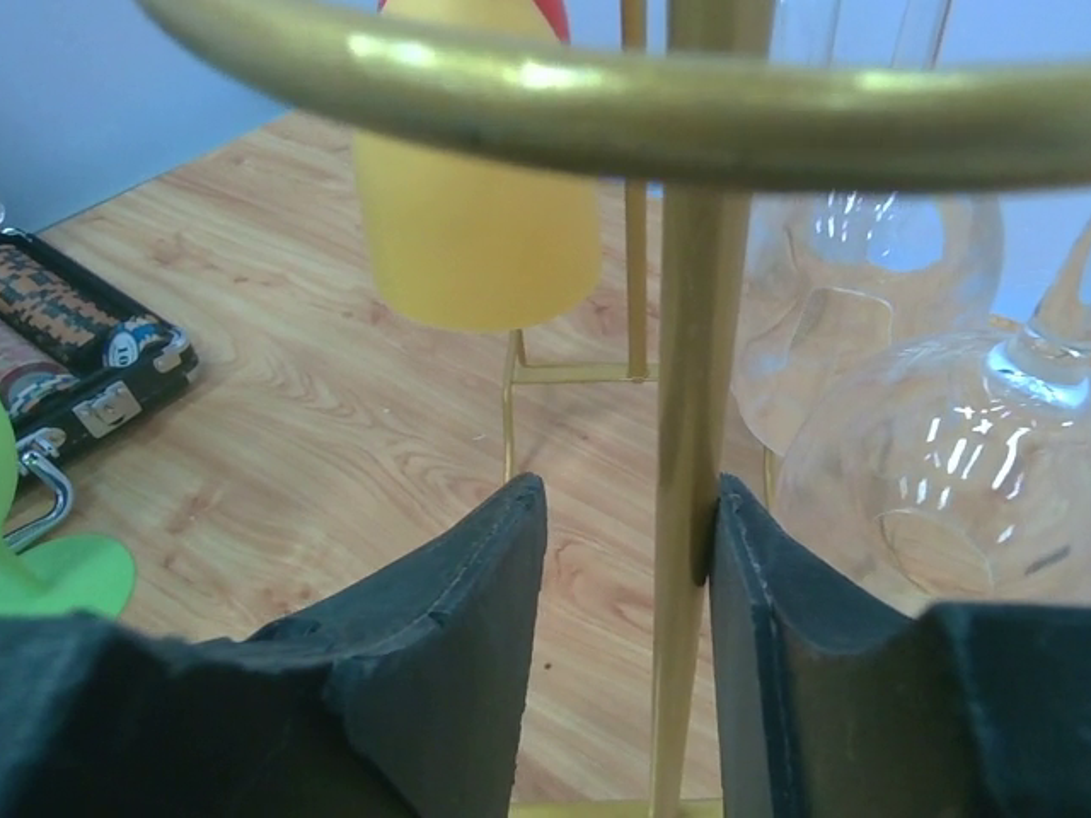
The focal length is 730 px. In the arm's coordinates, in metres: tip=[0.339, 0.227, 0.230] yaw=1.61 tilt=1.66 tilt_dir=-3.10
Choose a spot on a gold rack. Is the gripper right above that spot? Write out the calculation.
Gold rack: at (689, 428)
Going straight down, the gripper lands at: (617, 815)
Error right in the picture ≈ 0.011 m
Error up in the picture ≈ -0.017 m (measured in the arm's xy plane; from this camera angle, the point appears above the landing spot)
Picture right, in the arm's axes = (cos(yaw), sin(yaw)) = (cos(1.61), sin(1.61)) = (-0.039, 0.999)
Picture up, in the arm's axes = (-sin(yaw), cos(yaw)) = (-0.999, -0.039)
Move = error right × picture right + error up × picture up = 0.011 × (-0.039, 0.999) + (-0.017) × (-0.999, -0.039) = (0.017, 0.012) m
Goal = tip + move = (0.339, 0.227) + (0.017, 0.012) = (0.356, 0.239) m
Distance to move = √(0.017² + 0.012²) = 0.021 m
Lined up (within 0.02 m)? 0.021 ≥ 0.02, so no
